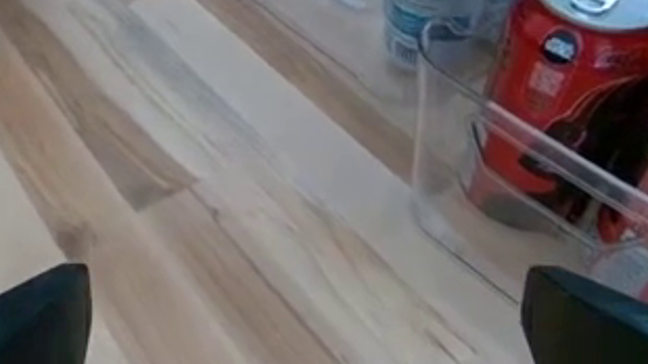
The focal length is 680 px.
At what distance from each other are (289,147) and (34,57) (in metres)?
0.195

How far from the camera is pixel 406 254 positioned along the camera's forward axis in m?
0.350

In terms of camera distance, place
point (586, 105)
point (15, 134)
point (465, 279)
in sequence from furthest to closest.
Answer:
1. point (15, 134)
2. point (465, 279)
3. point (586, 105)

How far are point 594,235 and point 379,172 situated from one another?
11.7 centimetres

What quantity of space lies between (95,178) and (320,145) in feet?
0.431

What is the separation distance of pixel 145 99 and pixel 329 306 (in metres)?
0.187

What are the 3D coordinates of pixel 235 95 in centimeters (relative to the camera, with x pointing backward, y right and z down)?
(-42.6, -5.7, -5.5)

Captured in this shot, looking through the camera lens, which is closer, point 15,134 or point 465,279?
point 465,279

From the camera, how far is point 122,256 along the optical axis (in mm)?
338

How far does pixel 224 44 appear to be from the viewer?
0.461 meters

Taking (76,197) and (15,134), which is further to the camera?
(15,134)

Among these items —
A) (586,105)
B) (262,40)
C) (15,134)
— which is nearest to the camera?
(586,105)

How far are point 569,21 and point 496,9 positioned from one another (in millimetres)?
149

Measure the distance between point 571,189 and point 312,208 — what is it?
128 millimetres

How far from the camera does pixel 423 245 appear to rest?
354 millimetres

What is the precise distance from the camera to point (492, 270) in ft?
1.122

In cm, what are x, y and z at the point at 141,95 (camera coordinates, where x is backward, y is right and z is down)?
(-42.2, -11.7, -5.5)

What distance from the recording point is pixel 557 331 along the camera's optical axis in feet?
0.332

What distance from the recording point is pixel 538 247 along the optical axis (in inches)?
13.78

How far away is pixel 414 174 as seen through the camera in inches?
14.82

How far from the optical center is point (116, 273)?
0.331m

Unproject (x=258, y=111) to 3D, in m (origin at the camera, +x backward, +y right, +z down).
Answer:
(-0.416, -0.041, -0.043)

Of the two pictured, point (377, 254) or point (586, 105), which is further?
point (377, 254)
